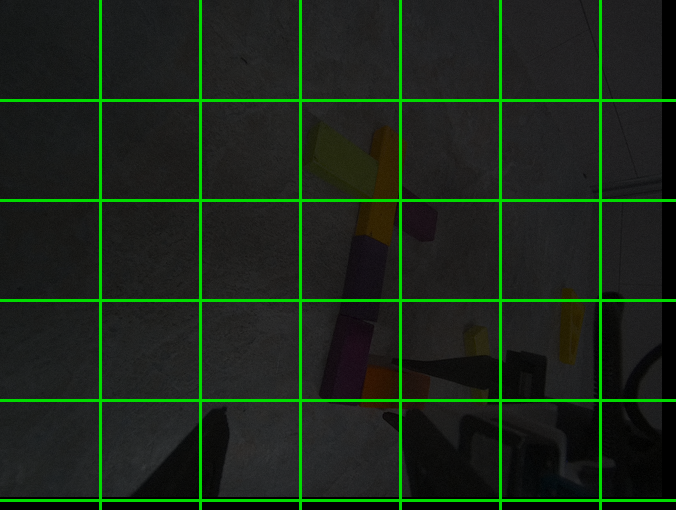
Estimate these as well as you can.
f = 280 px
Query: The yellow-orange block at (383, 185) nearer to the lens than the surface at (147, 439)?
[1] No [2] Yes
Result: 1
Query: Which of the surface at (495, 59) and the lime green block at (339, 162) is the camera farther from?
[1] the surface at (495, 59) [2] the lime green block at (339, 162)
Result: 1
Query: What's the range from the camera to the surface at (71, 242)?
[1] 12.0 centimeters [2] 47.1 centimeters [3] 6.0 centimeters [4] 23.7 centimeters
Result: 1
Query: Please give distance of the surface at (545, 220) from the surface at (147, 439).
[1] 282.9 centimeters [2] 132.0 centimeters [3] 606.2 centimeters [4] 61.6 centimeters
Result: 4
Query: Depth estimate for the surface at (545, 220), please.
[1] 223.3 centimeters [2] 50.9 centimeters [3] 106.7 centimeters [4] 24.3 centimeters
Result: 2
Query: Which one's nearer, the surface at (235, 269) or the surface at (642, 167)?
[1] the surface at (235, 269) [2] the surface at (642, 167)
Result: 1
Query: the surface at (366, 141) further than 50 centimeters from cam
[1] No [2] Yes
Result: 1
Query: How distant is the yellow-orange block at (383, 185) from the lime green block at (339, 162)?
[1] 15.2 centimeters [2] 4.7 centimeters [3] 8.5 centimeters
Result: 2
